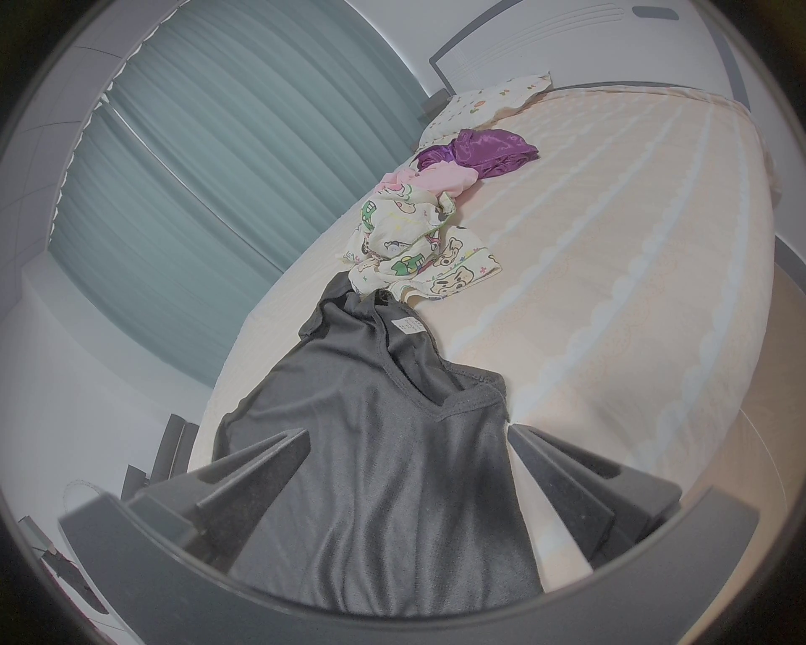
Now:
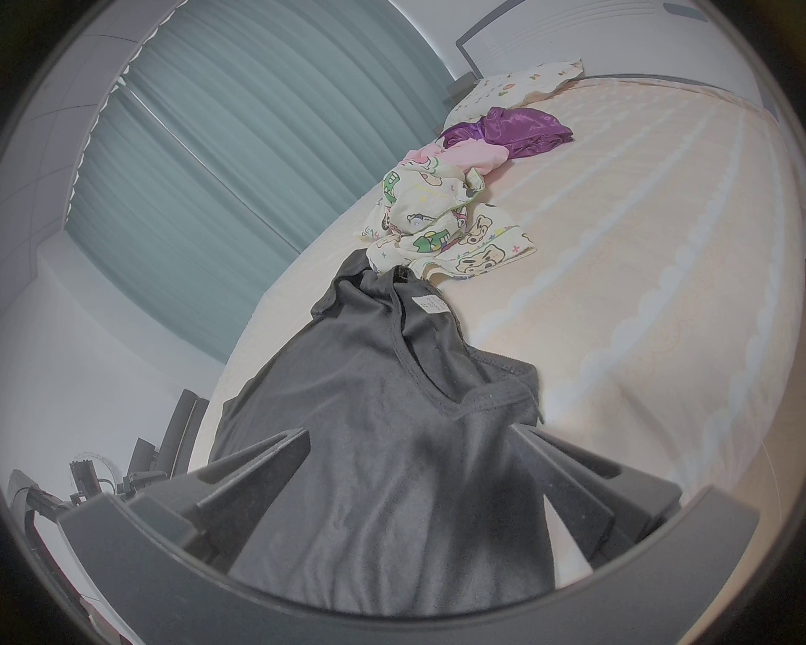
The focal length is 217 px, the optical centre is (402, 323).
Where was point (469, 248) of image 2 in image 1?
[442, 270]
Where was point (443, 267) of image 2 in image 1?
[419, 289]
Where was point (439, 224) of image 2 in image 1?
[414, 249]
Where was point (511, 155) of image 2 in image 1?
[481, 175]
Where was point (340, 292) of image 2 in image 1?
[325, 313]
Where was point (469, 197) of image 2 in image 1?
[441, 220]
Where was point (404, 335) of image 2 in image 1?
[389, 351]
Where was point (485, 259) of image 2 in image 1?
[456, 280]
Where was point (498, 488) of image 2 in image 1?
[474, 481]
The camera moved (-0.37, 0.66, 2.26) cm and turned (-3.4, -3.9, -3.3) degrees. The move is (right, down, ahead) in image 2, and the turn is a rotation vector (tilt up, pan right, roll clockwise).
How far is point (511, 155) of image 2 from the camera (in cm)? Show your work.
Match in image 1: (481, 175)
Lens distortion: too large to triangulate
Depth by eye ≈ 30.0 cm
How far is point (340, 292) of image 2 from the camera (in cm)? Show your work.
Match in image 1: (325, 313)
Lens distortion: small
Corrected for the turn = (325, 313) rotated by (3.4, 3.9, 3.3) degrees = (342, 296)
Shift in y = 296 - 292 = 4 px, too small to triangulate
Depth by eye ≈ 32.4 cm
